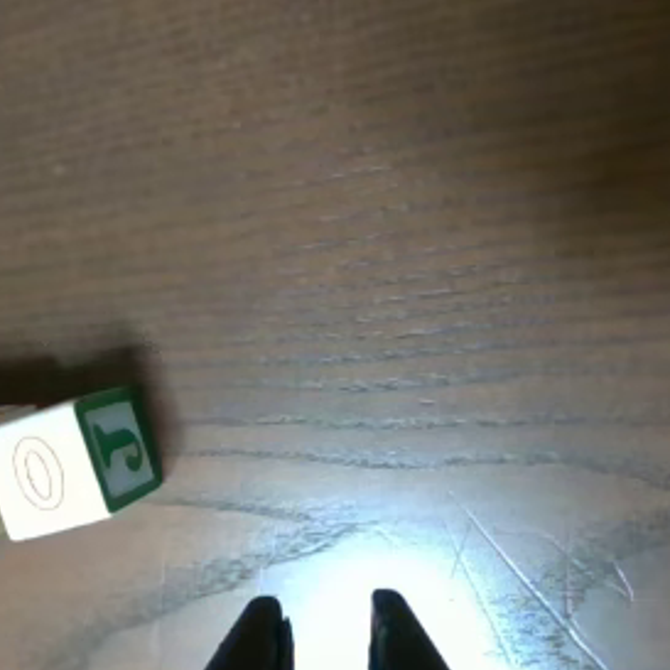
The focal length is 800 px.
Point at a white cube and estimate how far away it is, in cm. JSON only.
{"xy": [69, 455], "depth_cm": 19.3}
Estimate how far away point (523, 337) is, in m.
0.190
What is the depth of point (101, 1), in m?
0.209
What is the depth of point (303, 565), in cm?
21.3
